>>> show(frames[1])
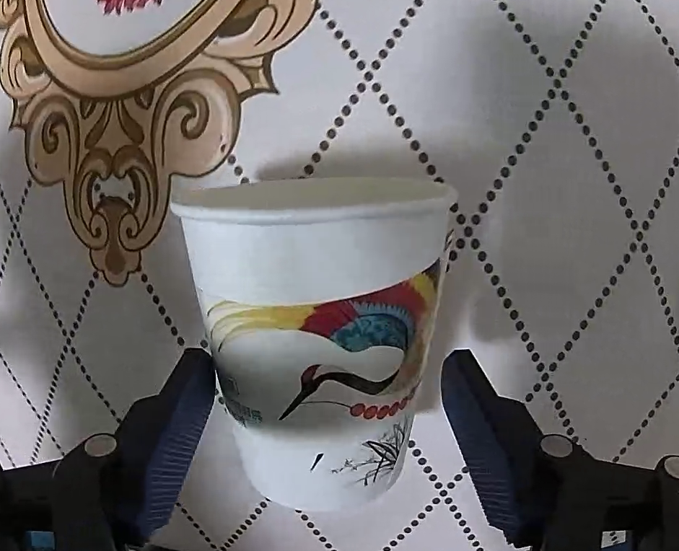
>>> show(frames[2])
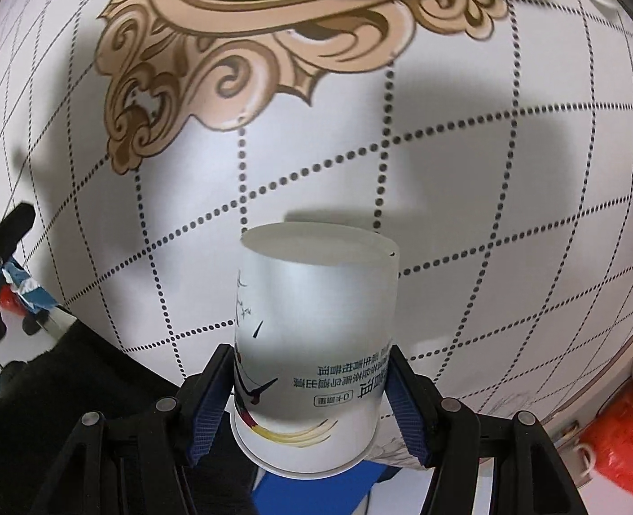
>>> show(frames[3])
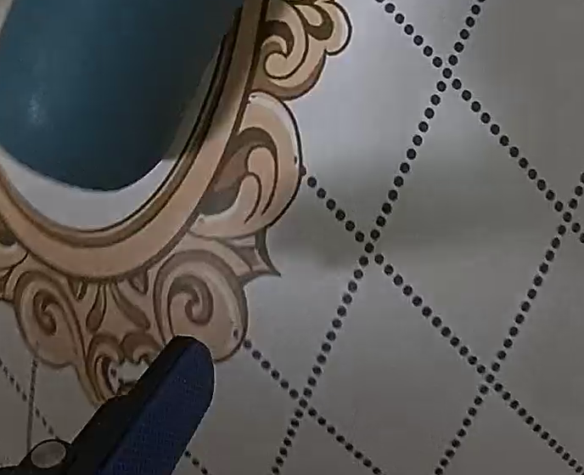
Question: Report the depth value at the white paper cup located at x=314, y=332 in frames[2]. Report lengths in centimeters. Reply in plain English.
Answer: Its depth is about 7.3 cm.

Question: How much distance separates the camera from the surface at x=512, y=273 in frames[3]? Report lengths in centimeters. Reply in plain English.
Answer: Approximately 17.7 cm.

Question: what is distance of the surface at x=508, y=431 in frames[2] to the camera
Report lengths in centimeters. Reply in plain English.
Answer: 5.4 cm from the camera.

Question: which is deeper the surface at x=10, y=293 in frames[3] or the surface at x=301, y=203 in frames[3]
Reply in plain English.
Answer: That's the surface at x=10, y=293 in frames[3].

